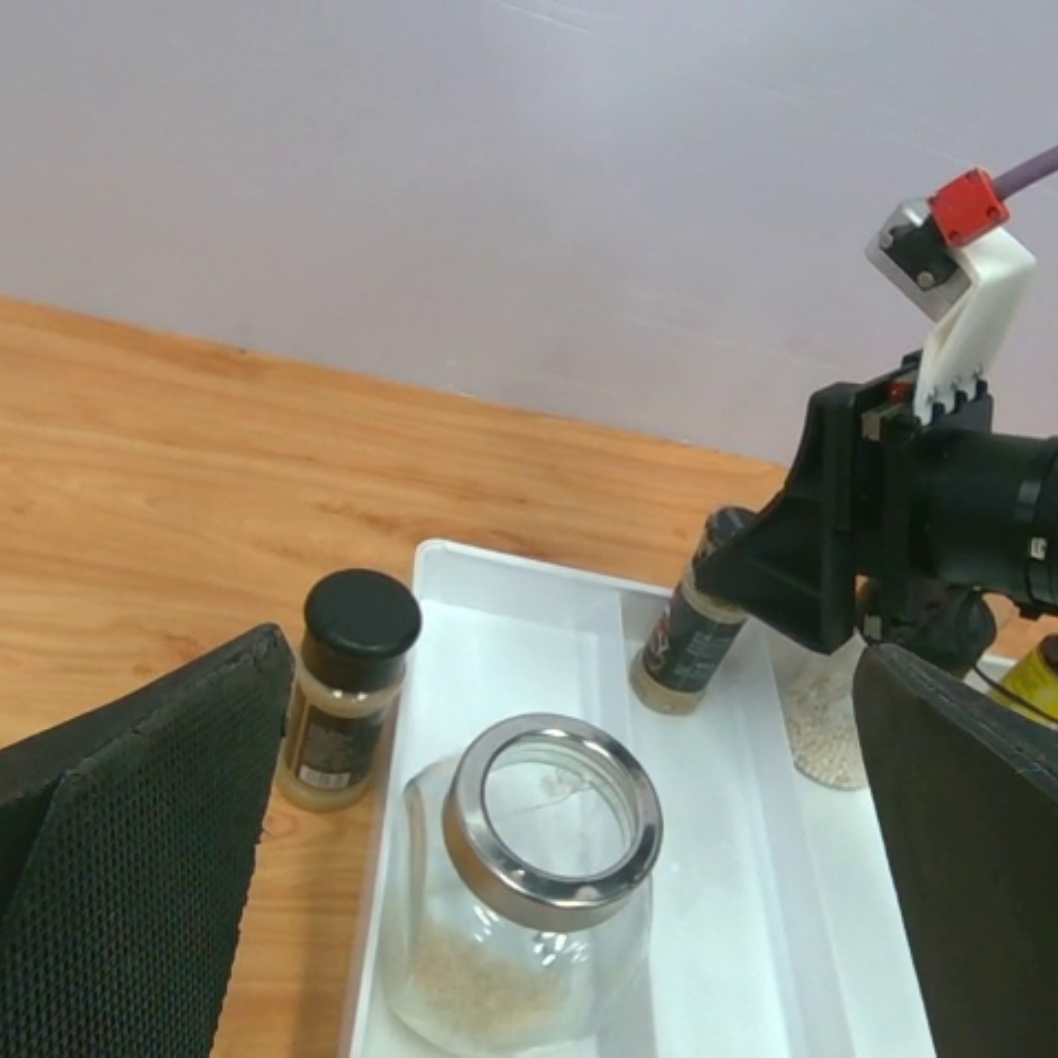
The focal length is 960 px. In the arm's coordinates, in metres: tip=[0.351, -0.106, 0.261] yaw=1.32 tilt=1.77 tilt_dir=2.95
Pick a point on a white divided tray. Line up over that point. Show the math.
White divided tray: pixel (779, 970)
Going straight down, the gripper lands: below the image
Gap right in the image ≈ 0.164 m
Gap up in the image ≈ 0.097 m
Image right, in the arm's axes = (cos(yaw), sin(yaw)) = (cos(1.32), sin(1.32)) = (0.248, 0.969)
Image up, in the arm's axes = (-sin(yaw), cos(yaw)) = (-0.969, 0.248)
Move = gap right · image right + gap up · image up = 0.164 · (0.248, 0.969) + 0.097 · (-0.969, 0.248) = (-0.053, 0.183) m
Goal = tip + move = (0.351, -0.106) + (-0.053, 0.183) = (0.298, 0.077) m
Distance to move = √((-0.053)² + 0.183²) = 0.191 m
Lined up before the move (within 0.02 m)? 0.191 ≥ 0.02, so no
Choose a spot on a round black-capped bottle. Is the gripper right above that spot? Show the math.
Round black-capped bottle: pixel (358, 607)
Going straight down, the gripper lands: below the image
Gap right in the image ≈ -0.041 m
Gap up in the image ≈ 0.139 m
Image right, in the arm's axes = (cos(yaw), sin(yaw)) = (cos(1.32), sin(1.32)) = (0.248, 0.969)
Image up, in the arm's axes = (-sin(yaw), cos(yaw)) = (-0.969, 0.248)
Move = gap right · image right + gap up · image up = -0.041 · (0.248, 0.969) + 0.139 · (-0.969, 0.248) = (-0.145, -0.005) m
Goal = tip + move = (0.351, -0.106) + (-0.145, -0.005) = (0.206, -0.111) m
Distance to move = √((-0.145)² + (-0.005)²) = 0.145 m
Lined up (within 0.02 m)? 0.145 ≥ 0.02, so no
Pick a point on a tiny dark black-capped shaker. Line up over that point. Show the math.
Tiny dark black-capped shaker: pixel (688, 640)
Going straight down, the gripper lands: below the image
Gap right in the image ≈ 0.108 m
Gap up in the image ≈ 0.216 m
Image right, in the arm's axes = (cos(yaw), sin(yaw)) = (cos(1.32), sin(1.32)) = (0.248, 0.969)
Image up, in the arm's axes = (-sin(yaw), cos(yaw)) = (-0.969, 0.248)
Move = gap right · image right + gap up · image up = 0.108 · (0.248, 0.969) + 0.216 · (-0.969, 0.248) = (-0.183, 0.158) m
Goal = tip + move = (0.351, -0.106) + (-0.183, 0.158) = (0.168, 0.052) m
Distance to move = √((-0.183)² + 0.158²) = 0.242 m
Lined up before the move (within 0.02 m)? 0.242 ≥ 0.02, so no
